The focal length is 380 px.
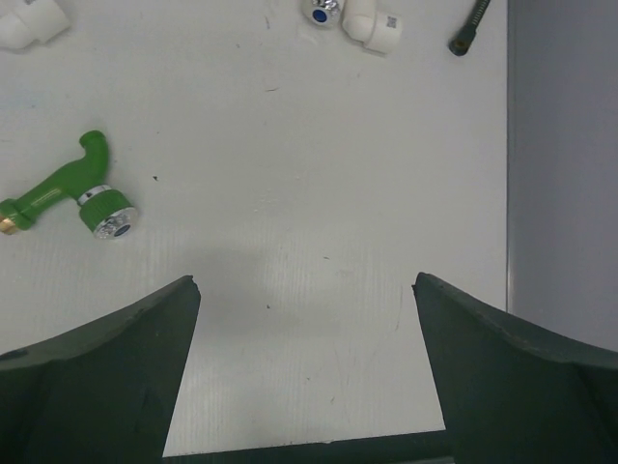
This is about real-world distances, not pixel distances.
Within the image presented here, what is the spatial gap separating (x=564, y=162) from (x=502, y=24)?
0.18 meters

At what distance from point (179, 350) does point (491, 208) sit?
16.12 inches

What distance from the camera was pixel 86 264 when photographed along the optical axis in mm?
319

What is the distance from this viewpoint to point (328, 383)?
37.5 centimetres

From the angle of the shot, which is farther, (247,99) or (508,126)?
(508,126)

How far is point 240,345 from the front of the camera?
0.35m

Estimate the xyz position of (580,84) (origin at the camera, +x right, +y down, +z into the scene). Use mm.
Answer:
(297, -167, 409)

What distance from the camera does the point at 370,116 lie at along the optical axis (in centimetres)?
39.9

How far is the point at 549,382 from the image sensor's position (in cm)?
6.8

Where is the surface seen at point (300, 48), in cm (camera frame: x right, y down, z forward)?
(-1.0, -19.1, 38.0)

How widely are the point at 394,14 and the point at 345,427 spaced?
1.370 ft

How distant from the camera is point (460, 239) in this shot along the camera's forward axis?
1.392 ft

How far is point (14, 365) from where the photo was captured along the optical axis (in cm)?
6.2

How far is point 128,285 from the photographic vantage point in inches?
12.91

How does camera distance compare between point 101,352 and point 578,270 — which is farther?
point 578,270

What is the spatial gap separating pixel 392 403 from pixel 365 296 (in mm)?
118

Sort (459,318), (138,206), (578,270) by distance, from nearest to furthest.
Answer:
(459,318)
(138,206)
(578,270)
